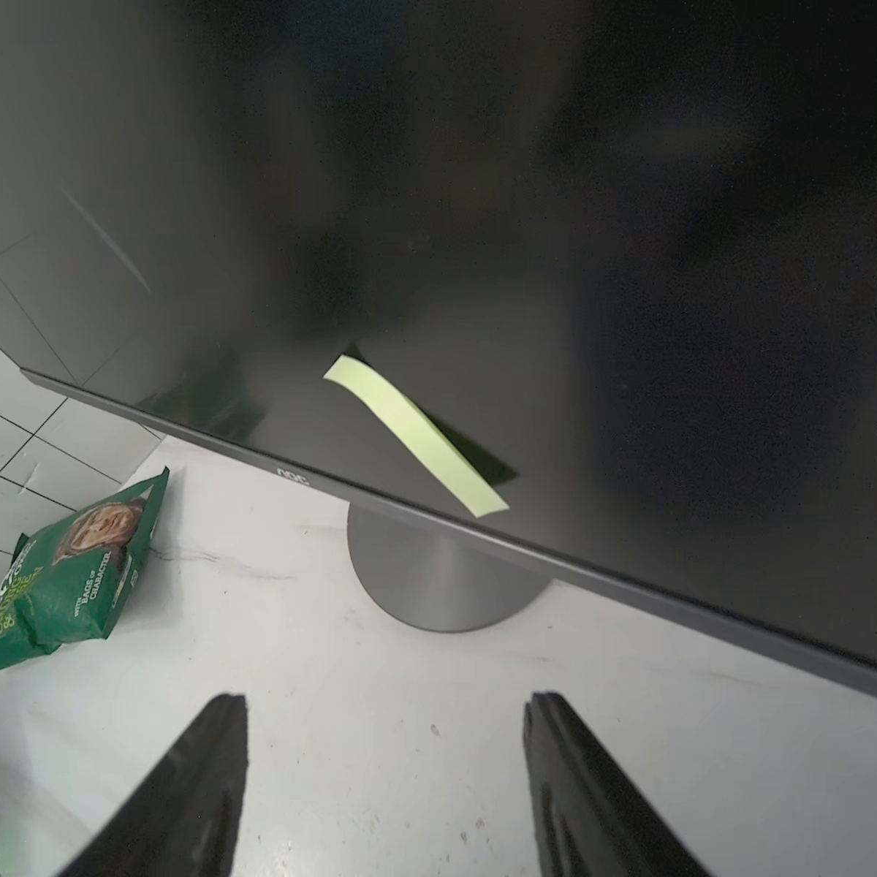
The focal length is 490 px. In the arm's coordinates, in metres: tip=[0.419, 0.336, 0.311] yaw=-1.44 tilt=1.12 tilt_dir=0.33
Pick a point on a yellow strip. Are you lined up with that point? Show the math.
Yellow strip: at (350, 373)
Spot straight below the gripper: (555, 790)
Error right in the picture ≈ -0.019 m
Error up in the picture ≈ 0.099 m
Picture right, in the arm's axes = (cos(yaw), sin(yaw)) = (cos(-1.44), sin(-1.44)) = (0.130, -0.991)
Picture up, in the arm's axes = (-sin(yaw), cos(yaw)) = (0.991, 0.130)
Move = error right · picture right + error up · picture up = -0.019 · (0.130, -0.991) + 0.099 · (0.991, 0.130) = (0.096, 0.032) m
New position = tip + move = (0.419, 0.336) + (0.096, 0.032) = (0.515, 0.368) m
Distance to move = √(0.096² + 0.032²) = 0.101 m
Lined up (within 0.02 m)? 0.101 ≥ 0.02, so no
